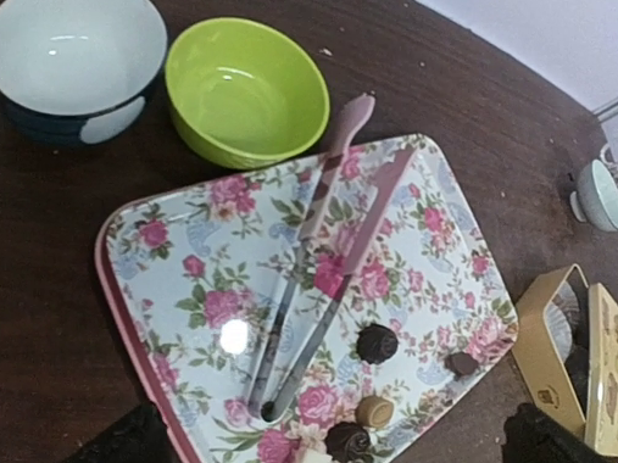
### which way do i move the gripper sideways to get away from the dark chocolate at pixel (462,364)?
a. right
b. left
b. left

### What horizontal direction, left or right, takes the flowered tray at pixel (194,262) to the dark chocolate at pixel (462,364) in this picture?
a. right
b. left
a. right

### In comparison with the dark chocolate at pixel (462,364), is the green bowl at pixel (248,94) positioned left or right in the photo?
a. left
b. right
a. left

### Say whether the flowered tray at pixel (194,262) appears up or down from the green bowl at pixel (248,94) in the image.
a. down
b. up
a. down

